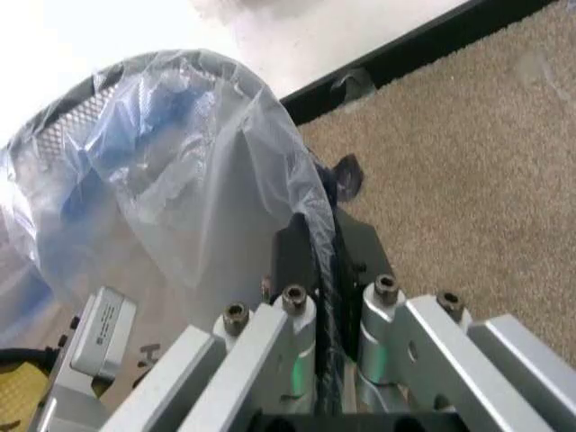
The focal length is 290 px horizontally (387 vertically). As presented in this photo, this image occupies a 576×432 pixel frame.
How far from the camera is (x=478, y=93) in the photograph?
39.2cm

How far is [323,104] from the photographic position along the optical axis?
1.585ft

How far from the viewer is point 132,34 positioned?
408 millimetres

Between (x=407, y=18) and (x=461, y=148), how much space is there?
15.6 centimetres

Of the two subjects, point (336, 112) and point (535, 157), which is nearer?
point (535, 157)

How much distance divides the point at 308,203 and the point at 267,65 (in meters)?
0.369

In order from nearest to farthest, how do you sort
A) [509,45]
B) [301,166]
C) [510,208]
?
[301,166]
[510,208]
[509,45]

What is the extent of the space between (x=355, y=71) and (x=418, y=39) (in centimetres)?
9.5

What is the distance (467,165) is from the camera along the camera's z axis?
1.193 ft

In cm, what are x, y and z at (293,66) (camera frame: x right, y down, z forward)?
(1.4, -17.7, 44.7)

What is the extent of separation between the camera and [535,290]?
0.285 meters

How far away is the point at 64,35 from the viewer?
1.340 feet

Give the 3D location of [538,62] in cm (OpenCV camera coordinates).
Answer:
(32.7, -15.2, 36.9)

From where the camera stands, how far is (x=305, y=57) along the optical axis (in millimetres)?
439

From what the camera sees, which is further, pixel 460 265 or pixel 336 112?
pixel 336 112

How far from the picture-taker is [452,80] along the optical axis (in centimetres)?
41.7

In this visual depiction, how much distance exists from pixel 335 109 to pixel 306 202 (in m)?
0.398

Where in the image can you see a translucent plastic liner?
(180, 180)
